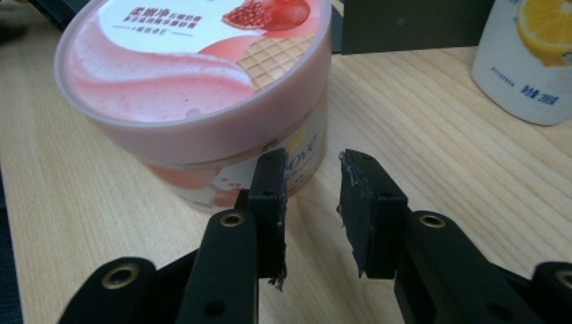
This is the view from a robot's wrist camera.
Q1. Camera-to-tub at pixel [196, 87] range? Measure in inches. Format: JSON
A1. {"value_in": 3.4}

Q2. How much distance separates the camera from pixel [146, 114]? Measure in inches. Format: JSON
A2. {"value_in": 3.2}

Q3. What's the depth of pixel [416, 29] in this frame? Measure in inches. Format: JSON
A3. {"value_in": 6.5}

Q4. Can you tell me which is farther away, pixel [301, 286] or pixel [381, 232]? Format: JSON
A4. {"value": "pixel [301, 286]"}

Q5. Please report the distance between the lens and pixel [511, 200]. Measure in inches. Format: JSON
A5. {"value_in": 5.0}

Q6. Need the farther of pixel [382, 54] and pixel [263, 84] from the camera. Format: JSON
A6. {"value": "pixel [382, 54]"}

Q7. How far is the tub at pixel [196, 87] away from pixel [511, 200]? Measure in inches. Format: JSON
A7. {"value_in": 5.4}

